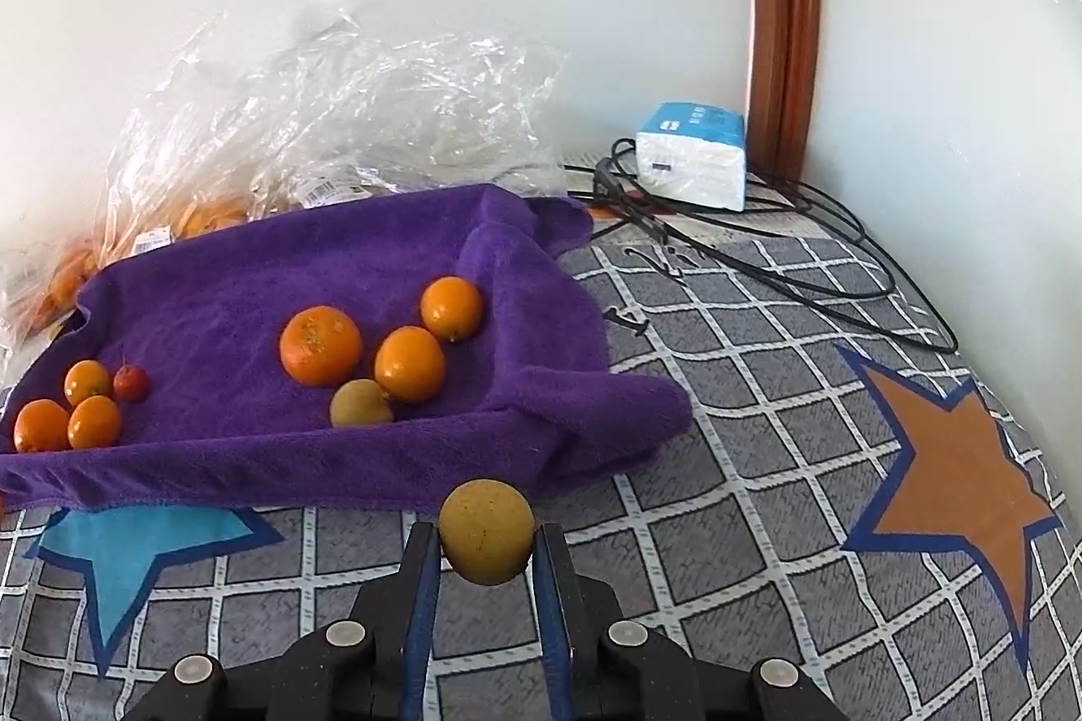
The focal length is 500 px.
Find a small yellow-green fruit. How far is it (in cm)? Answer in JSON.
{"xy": [487, 523], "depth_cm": 11.1}
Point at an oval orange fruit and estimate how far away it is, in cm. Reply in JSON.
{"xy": [410, 358], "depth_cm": 21.4}
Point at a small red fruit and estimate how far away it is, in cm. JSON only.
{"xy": [131, 384], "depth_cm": 24.2}
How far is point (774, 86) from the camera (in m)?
0.39
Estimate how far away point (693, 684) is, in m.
0.06
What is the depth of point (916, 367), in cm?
21.9
